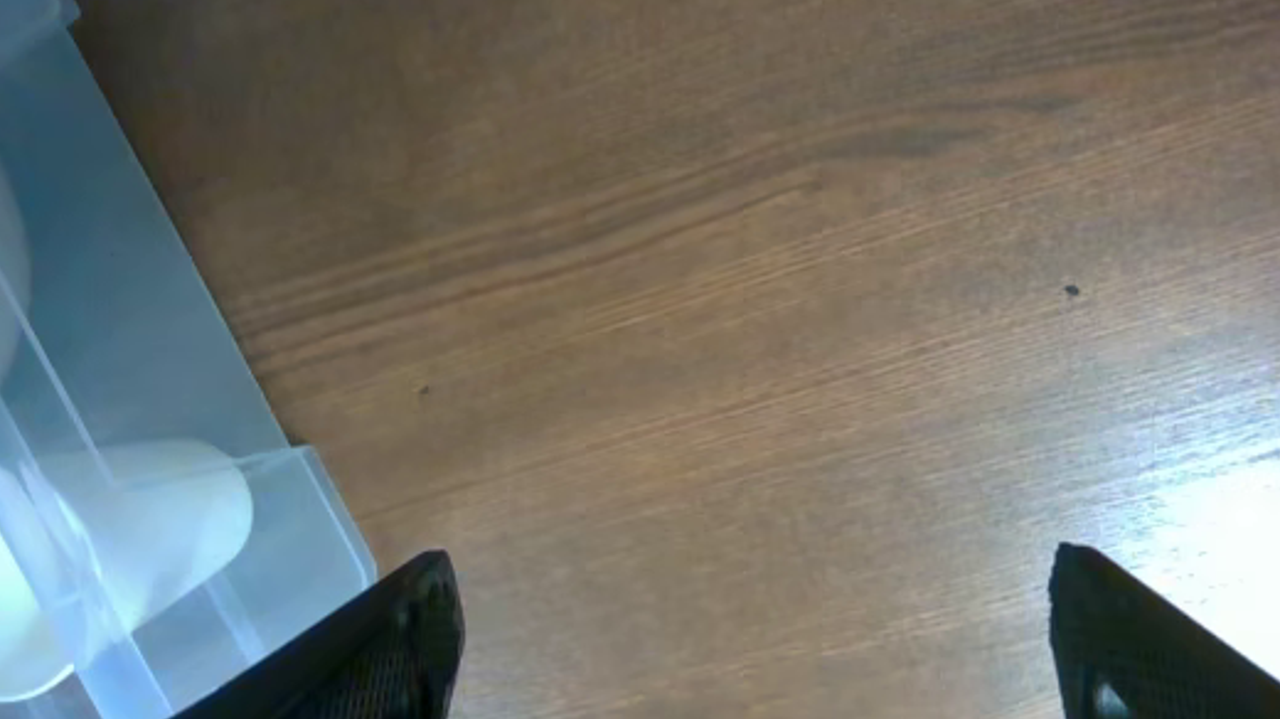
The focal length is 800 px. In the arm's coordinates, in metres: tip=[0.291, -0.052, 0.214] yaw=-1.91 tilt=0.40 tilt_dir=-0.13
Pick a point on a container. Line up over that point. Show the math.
Container: pixel (161, 547)
Where the gripper would land: (786, 368)
Gap right in the image ~ -0.223 m
Gap up in the image ~ -0.063 m
Image right, in the arm's axes = (cos(yaw), sin(yaw)) = (cos(-1.91), sin(-1.91)) = (-0.333, -0.943)
Image up, in the arm's axes = (-sin(yaw), cos(yaw)) = (0.943, -0.333)
Move = gap right * image right + gap up * image up = -0.223 * (-0.333, -0.943) + (-0.063) * (0.943, -0.333) = (0.015, 0.231) m
Target = tip + move = (0.291, -0.052) + (0.015, 0.231) = (0.306, 0.179) m
Length of the move = sqrt(0.015**2 + 0.231**2) = 0.231 m
Lined up already (within 0.02 m)? 0.231 >= 0.02, so no
